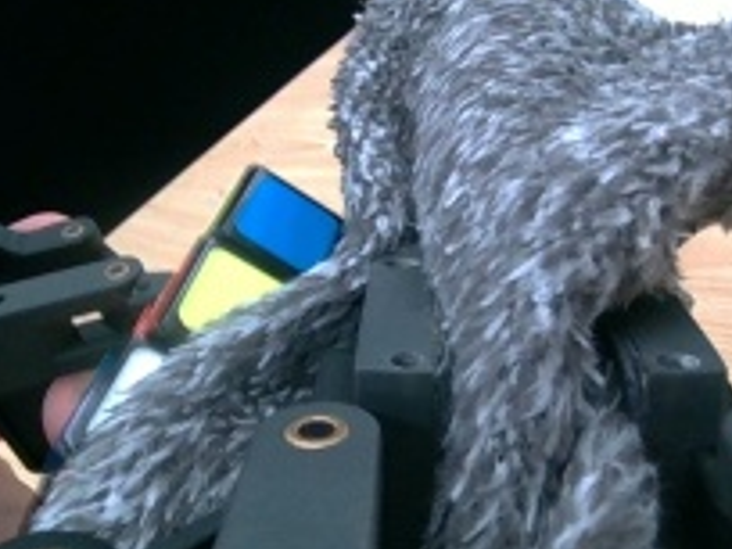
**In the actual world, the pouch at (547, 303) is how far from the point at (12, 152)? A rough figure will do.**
105cm.

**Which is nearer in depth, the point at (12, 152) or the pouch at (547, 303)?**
The pouch at (547, 303).

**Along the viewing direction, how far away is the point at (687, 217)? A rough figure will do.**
8cm.

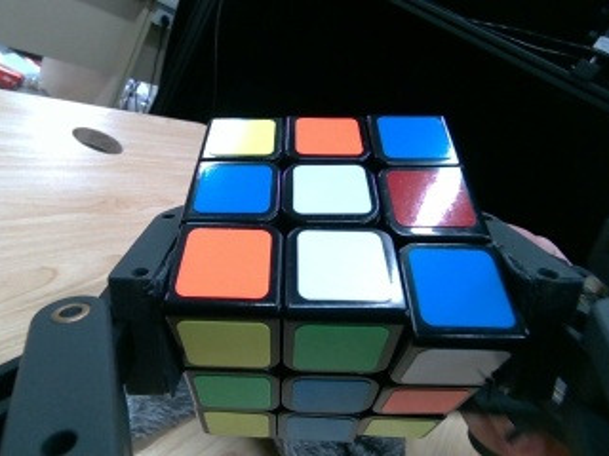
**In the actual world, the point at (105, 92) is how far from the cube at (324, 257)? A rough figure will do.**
191cm.

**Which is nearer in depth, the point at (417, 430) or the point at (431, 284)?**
The point at (431, 284).

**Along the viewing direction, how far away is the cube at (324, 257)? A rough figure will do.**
8cm.

